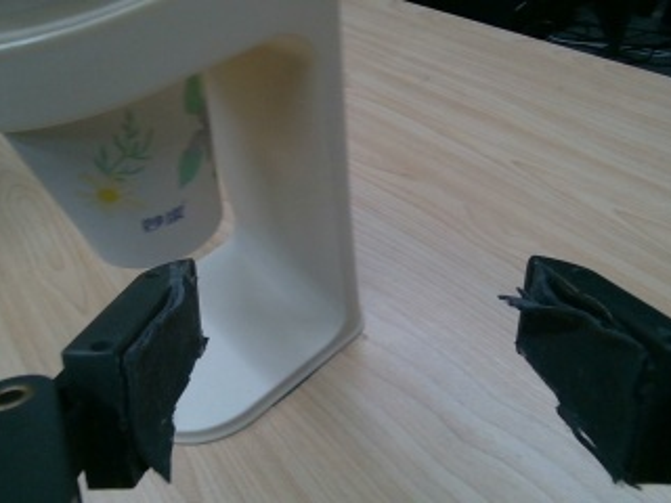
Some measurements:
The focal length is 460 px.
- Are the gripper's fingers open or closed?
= Open
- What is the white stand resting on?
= The white stand is resting on a light wood-grain surface.
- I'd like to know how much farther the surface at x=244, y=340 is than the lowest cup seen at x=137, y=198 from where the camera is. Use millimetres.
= 101
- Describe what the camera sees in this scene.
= A white plastic stand sits on a light wood-grain surface, holding a pale cup decorated with a yellow flower and green leaves. Two dark gripper fingers with worn, frayed pads reach in from the left and right. A dark area with what look like cables is visible in the top right corner.
